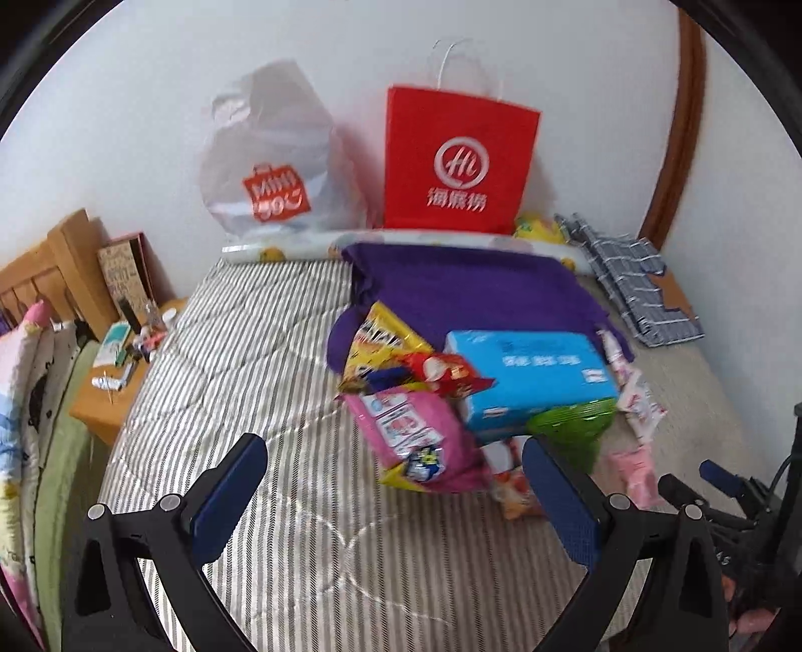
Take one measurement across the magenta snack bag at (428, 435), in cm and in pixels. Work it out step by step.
Physical size: about 5.8 cm
Opposite edges: (378, 459), (459, 421)
Size in the image = sqrt((459 - 378)^2 + (459 - 421)^2) = 89 px
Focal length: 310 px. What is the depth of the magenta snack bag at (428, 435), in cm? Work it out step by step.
Depth = focal length * physical size / size in the image = 310 * 5.8 / 89 = 20.2 cm
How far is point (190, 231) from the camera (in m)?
0.541
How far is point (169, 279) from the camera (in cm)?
62.0
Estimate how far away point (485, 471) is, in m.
0.193
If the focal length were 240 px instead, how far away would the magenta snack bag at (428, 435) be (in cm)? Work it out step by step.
Depth = focal length * physical size / size in the image = 240 * 5.8 / 89 = 15.6 cm
